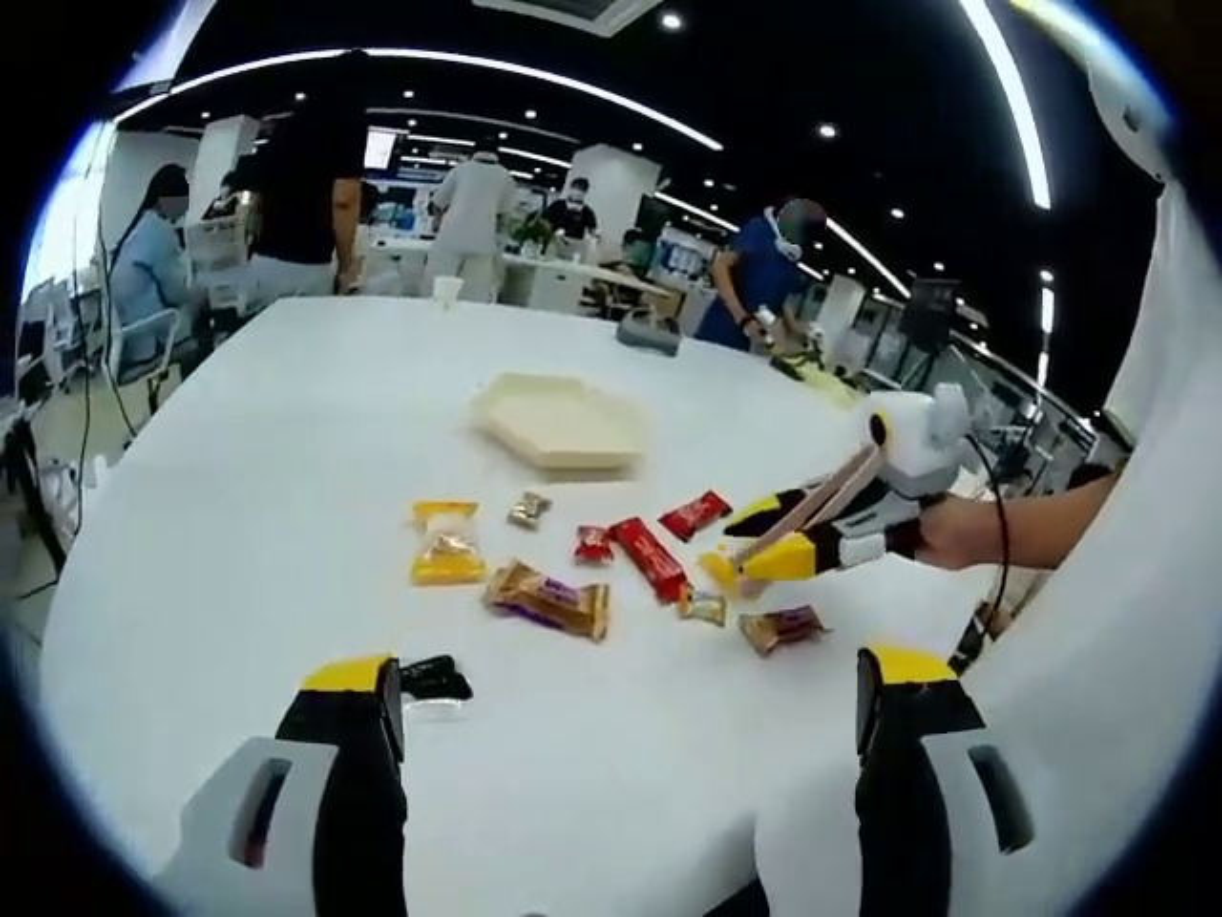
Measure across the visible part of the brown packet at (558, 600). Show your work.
Real span ≈ 8.2 cm
Edges: (491, 580), (608, 615)
Span in pixels = √((608 - 491)² + (615 - 580)²) = 122 px
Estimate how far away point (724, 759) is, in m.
0.193
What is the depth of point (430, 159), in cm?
429.3
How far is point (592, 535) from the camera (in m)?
0.324
